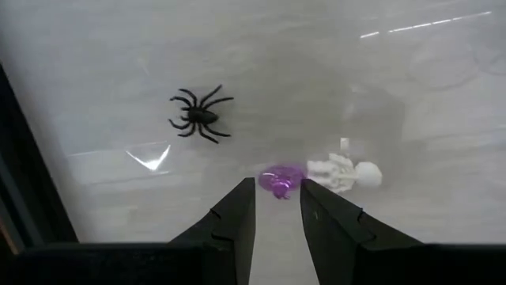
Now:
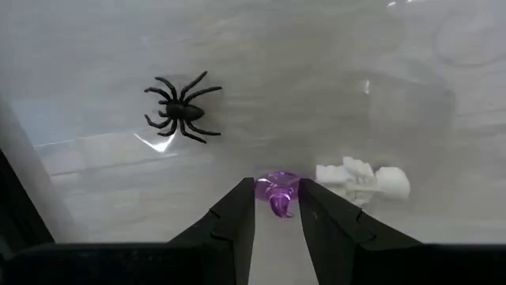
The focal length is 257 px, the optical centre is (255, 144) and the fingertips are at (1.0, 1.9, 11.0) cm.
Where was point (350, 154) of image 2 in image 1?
[334, 151]
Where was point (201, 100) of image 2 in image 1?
[216, 107]
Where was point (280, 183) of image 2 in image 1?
[280, 175]
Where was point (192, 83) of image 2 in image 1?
[210, 94]
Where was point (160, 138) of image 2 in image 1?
[180, 138]
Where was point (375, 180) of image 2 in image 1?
[354, 170]
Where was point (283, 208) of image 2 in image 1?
[282, 193]
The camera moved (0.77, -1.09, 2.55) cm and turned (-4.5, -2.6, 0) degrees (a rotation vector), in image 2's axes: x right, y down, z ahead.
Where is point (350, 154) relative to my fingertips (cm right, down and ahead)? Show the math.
In image 1: (334, 151)
Lens distortion: small
Without the rotation = (334, 151) rotated by (4.5, 2.6, 0) degrees = (347, 131)
Parallax in y = 131 − 154 = -23 px
Pixels from centre = 131 − 144 = -13 px
Depth = (focal length × move down − pixels from centre × move ahead) ÷ parallax = (257 × (-1.09) − (-13) × 2.55) ÷ (-23) = (-280.13 − (-33.15)) ÷ (-23) = -246.98 ÷ (-23) = 10.7 cm
Right of the camera = (x − centre x) × depth ÷ focal length = (350 − 255) × 10.7 ÷ 257 = 4.0 cm
Down from the camera = (y − centre y) × depth ÷ focal length = (154 − 144) × 10.7 ÷ 257 = 0.4 cm
Offset = (right, down, depth) − fingertips = (4.0, 0.4, 10.7) − (1.0, 1.9, 11.0) = (3.0, -1.5, -0.3) cm
Would the fingertips close on that exact spot? maybe
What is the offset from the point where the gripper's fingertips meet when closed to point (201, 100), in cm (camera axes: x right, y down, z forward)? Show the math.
In image 1: (216, 107)
Lens distortion: small
Without the rotation = (216, 107) rotated by (4.5, 2.6, 0) degrees = (227, 86)
Parallax in x = 227 − 201 = 26 px
Pixels from centre = 227 − 255 = -28 px
Depth = (focal length × move right − pixels from centre × move ahead) ÷ parallax = (257 × 0.77 − (-28) × 2.55) ÷ 26 = (197.89 − (-71.4)) ÷ 26 = 269.29 ÷ 26 = 10.4 cm
Right of the camera = (x − centre x) × depth ÷ focal length = (201 − 255) × 10.4 ÷ 257 = -2.2 cm
Down from the camera = (y − centre y) × depth ÷ focal length = (100 − 144) × 10.4 ÷ 257 = -1.8 cm
Offset = (right, down, depth) − fingertips = (-2.2, -1.8, 10.4) − (1.0, 1.9, 11.0) = (-3.2, -3.7, -0.6) cm
Would the fingertips close on that exact spot? no
